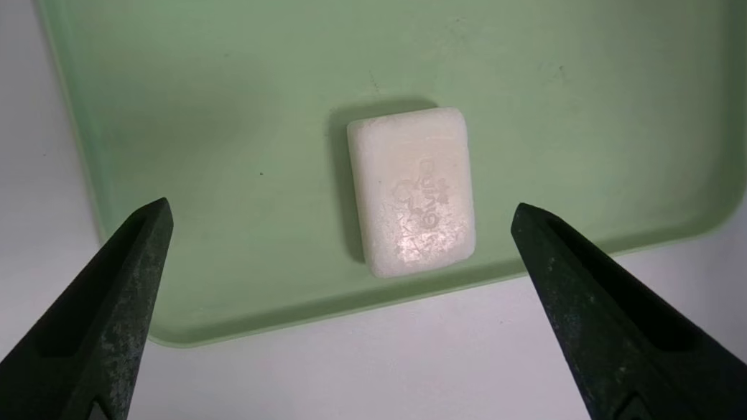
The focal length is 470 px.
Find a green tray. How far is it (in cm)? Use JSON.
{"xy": [224, 64], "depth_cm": 24.4}
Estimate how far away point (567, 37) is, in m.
0.26
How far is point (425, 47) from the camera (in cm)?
25.5
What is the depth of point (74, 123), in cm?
24.0
